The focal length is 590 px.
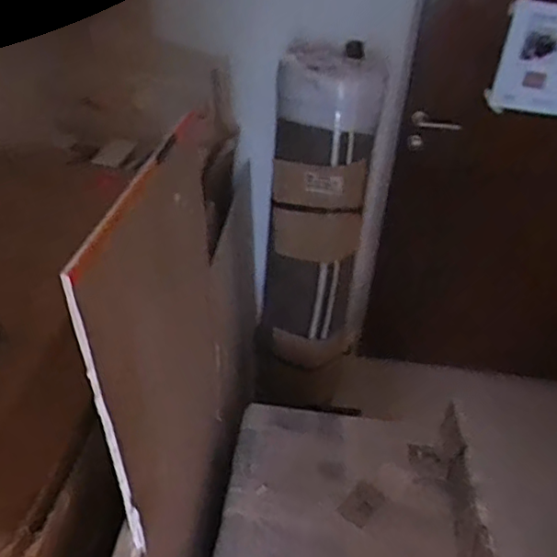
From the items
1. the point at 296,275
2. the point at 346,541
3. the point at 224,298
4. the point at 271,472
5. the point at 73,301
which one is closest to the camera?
the point at 73,301

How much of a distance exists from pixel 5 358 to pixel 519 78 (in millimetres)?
1903

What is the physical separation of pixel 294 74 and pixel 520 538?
4.712 ft

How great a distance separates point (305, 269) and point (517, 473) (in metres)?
0.872

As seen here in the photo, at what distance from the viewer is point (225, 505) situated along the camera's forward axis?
1.239 meters

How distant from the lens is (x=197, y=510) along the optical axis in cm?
118.6

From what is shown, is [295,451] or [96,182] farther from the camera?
[96,182]

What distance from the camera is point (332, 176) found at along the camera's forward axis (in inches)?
60.96

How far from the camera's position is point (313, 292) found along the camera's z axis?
1.710 meters

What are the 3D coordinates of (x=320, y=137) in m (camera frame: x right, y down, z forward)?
(0.104, -0.351, 1.477)

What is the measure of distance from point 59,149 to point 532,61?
154.9 centimetres

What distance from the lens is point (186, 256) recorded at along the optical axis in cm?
134.1

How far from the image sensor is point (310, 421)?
1407mm

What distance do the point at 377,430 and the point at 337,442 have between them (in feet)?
0.337

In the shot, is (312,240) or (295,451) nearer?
(295,451)

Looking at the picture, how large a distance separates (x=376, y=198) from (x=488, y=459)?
1037 millimetres

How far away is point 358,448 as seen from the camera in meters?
1.415

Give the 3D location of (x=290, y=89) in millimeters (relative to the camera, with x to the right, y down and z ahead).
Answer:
(33, -498, 1564)

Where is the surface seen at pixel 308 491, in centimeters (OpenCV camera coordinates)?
(6.4, 45.6, 127.1)

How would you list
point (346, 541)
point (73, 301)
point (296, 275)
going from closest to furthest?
point (73, 301), point (346, 541), point (296, 275)

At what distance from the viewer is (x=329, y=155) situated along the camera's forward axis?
4.966 ft

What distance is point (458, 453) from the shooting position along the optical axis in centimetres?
129.9
